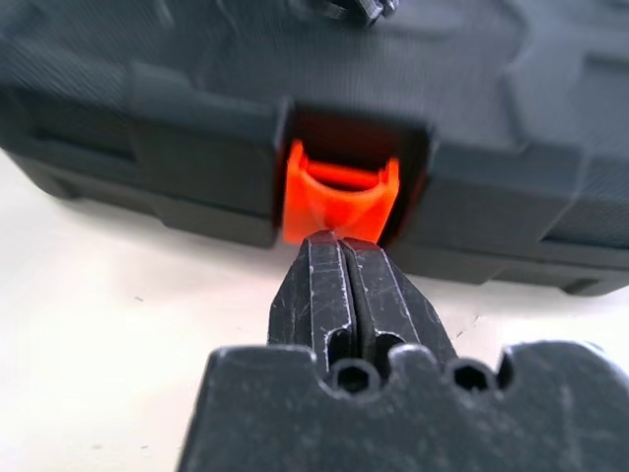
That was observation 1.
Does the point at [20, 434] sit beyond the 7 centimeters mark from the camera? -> Yes.
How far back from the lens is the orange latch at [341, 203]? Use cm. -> 8.8 centimeters.
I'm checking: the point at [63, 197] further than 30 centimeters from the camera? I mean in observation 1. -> No.
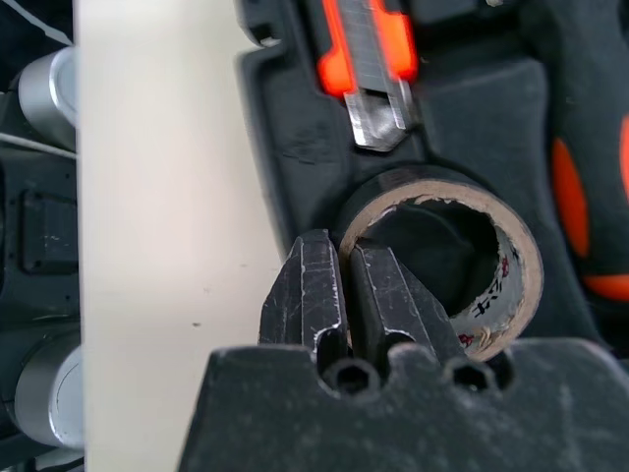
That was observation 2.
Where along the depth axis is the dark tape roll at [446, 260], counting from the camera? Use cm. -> 10.8 centimeters.
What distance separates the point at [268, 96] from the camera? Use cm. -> 11.5 centimeters.
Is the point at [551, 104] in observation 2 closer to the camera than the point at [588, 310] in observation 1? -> Yes.
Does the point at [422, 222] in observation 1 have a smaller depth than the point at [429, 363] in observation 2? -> No.
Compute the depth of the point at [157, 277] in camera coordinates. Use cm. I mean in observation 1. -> 13.0 centimeters.
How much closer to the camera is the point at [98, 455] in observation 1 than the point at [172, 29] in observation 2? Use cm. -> 5.3 centimeters.
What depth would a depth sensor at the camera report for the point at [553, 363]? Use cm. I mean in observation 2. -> 4.6 centimeters.
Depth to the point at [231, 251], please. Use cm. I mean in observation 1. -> 13.7 centimeters.
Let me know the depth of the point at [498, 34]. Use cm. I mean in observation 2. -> 11.4 centimeters.
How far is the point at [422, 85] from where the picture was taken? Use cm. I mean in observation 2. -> 11.2 centimeters.
